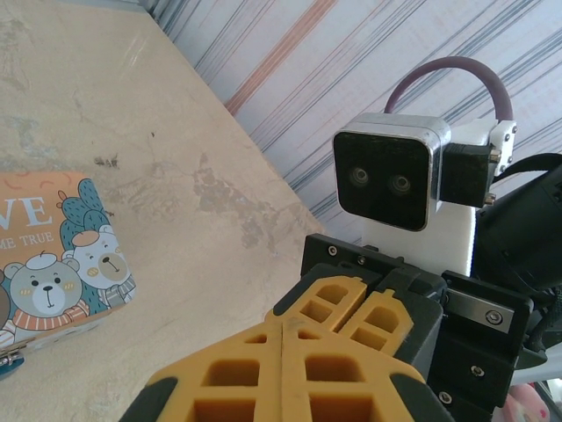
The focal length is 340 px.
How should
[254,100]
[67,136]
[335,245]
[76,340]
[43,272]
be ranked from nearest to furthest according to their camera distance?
[335,245], [43,272], [76,340], [67,136], [254,100]

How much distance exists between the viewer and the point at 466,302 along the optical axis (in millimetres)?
142

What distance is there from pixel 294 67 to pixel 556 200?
58.6 centimetres

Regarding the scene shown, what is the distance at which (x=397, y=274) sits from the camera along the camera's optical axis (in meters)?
0.140

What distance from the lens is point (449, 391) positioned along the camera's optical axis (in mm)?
144

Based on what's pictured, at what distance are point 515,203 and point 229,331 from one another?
1.099 feet

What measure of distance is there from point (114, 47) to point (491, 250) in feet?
1.958

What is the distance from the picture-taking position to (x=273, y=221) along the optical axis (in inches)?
23.53

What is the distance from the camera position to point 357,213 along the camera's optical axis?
15.5 cm

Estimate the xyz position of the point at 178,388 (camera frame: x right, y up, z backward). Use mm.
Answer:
(-18, -32, -60)

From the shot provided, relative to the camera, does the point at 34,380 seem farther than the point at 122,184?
No

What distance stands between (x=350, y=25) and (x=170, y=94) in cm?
34.3

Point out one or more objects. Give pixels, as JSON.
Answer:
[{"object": "padlock", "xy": [8, 364]}]

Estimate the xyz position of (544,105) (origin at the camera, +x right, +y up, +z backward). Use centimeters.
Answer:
(43.3, 16.8, -54.8)

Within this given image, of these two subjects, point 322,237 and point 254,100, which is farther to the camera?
point 254,100

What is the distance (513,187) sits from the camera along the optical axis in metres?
0.568

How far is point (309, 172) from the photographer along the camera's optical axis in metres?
0.747

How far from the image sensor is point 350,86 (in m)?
0.650
